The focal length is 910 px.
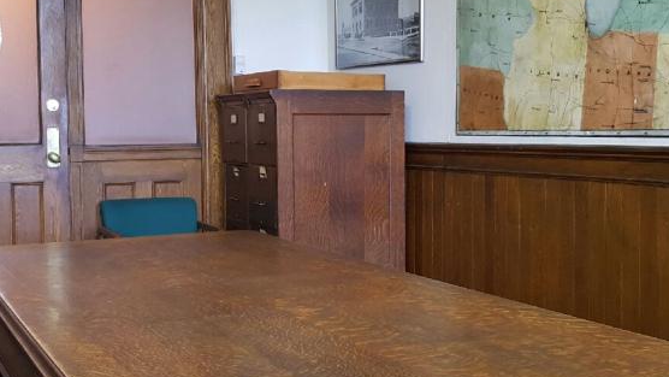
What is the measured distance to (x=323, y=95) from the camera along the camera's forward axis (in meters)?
4.32

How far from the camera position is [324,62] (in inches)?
213

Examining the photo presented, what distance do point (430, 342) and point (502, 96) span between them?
8.27ft

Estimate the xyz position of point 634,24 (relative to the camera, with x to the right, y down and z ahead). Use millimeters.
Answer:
(1081, -590, 3225)

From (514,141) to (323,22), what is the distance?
191cm

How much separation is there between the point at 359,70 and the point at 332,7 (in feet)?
1.68

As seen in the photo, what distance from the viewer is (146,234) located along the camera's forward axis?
4199mm

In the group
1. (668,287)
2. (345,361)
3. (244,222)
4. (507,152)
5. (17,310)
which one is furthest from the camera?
(244,222)

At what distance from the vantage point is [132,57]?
4944mm

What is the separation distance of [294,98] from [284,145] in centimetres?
22

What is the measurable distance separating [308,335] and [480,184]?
256cm

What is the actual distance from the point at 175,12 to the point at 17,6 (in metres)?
0.81

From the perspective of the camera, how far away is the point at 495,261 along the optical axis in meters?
4.00

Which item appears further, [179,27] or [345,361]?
[179,27]

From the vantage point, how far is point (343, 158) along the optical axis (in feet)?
14.3

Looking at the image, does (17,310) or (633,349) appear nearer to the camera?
(633,349)

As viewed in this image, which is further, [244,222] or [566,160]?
[244,222]

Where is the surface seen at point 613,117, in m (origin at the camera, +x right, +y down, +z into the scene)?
(1.03, -0.26, 3.33)

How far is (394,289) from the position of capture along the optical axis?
2.02m

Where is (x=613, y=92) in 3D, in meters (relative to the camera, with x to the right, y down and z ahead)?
(1.03, -0.36, 3.32)

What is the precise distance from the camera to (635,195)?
3229 millimetres

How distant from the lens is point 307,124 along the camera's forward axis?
4.30 metres

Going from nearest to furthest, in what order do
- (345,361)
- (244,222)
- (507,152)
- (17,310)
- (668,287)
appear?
(345,361), (17,310), (668,287), (507,152), (244,222)
